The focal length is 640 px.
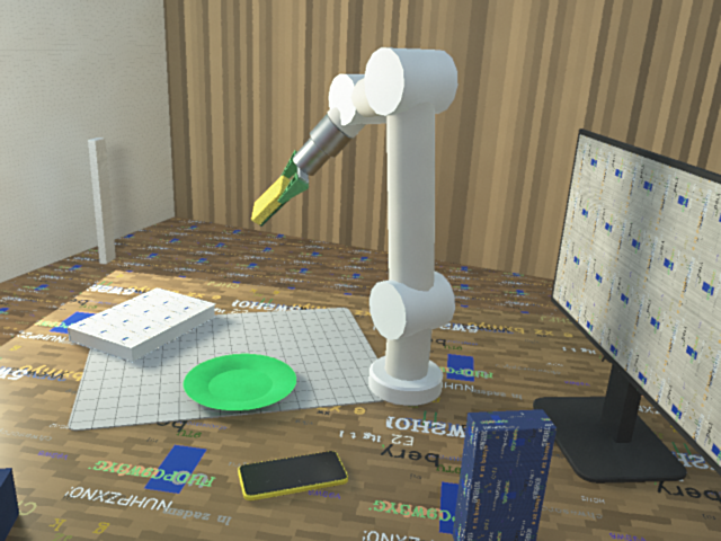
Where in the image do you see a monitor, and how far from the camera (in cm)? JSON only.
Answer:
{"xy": [640, 309], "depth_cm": 91.1}

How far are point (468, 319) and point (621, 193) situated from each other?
53.9 cm

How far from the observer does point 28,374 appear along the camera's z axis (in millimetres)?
1117

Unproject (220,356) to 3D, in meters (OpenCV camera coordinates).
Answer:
(-0.258, 0.159, 1.177)

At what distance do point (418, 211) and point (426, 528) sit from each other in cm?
46.2

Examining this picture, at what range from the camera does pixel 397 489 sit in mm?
882

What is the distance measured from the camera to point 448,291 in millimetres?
1066

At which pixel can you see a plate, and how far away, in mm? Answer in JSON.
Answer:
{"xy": [239, 381], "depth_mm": 1118}

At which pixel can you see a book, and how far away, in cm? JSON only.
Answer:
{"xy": [141, 324], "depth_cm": 125.2}

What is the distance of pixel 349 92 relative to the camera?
124.8 centimetres

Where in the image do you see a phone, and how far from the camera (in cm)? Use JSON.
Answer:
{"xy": [291, 475], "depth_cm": 88.7}

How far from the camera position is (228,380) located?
112.0 centimetres

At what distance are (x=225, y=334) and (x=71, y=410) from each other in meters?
0.35

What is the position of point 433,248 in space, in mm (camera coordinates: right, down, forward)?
(118, -36, 1039)

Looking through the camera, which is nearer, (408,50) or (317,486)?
(317,486)

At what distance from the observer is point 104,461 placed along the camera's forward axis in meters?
0.91

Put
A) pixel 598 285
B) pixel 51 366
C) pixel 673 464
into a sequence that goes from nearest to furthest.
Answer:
1. pixel 673 464
2. pixel 598 285
3. pixel 51 366

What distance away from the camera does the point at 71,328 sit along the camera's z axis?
1.22 m

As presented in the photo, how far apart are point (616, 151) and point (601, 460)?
1.533 feet

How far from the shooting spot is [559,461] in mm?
959

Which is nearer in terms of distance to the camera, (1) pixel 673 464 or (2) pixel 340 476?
(2) pixel 340 476
